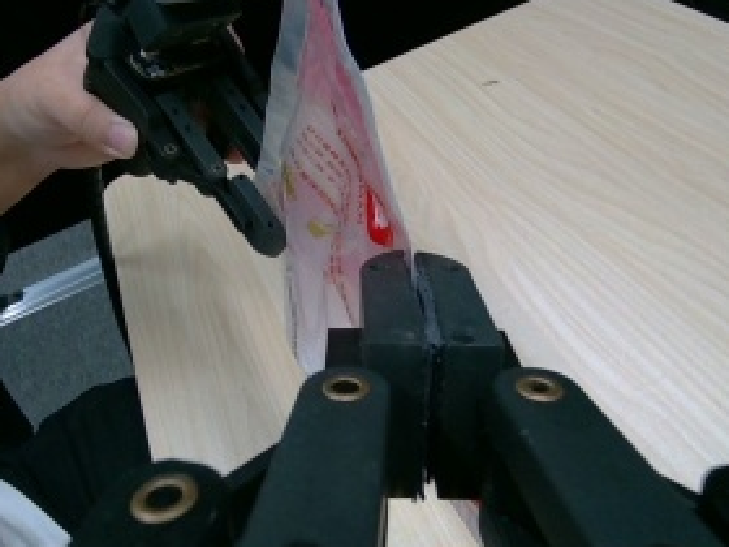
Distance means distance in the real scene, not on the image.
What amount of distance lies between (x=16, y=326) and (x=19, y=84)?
122.3 cm

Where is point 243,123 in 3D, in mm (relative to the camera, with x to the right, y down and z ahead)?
(-61, -76, 284)

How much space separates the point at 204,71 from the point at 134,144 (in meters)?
0.051

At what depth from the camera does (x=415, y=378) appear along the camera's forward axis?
0.081 meters

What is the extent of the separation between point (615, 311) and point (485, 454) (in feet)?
1.004

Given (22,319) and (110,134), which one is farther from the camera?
(22,319)

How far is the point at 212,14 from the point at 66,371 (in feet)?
3.793

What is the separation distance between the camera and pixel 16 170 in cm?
34.6

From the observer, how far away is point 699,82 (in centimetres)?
47.7

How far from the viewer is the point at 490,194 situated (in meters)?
0.439

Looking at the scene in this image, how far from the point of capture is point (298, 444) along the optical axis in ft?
0.202

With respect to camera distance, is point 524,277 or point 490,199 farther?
point 490,199

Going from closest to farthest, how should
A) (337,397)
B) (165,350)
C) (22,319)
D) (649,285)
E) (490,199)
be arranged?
(337,397), (649,285), (165,350), (490,199), (22,319)

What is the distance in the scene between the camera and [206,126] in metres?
0.298

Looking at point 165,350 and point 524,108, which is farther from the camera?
point 524,108

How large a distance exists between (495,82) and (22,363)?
1.194 m

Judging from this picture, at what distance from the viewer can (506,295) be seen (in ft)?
1.232

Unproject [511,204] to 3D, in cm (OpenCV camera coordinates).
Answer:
(11.1, -5.2, 42.8)

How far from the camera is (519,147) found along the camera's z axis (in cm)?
46.8

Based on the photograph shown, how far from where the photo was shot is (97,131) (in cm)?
26.5

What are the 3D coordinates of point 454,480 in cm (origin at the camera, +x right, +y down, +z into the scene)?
(1.3, 3.0, 8.3)

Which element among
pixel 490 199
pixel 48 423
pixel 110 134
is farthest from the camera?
pixel 48 423
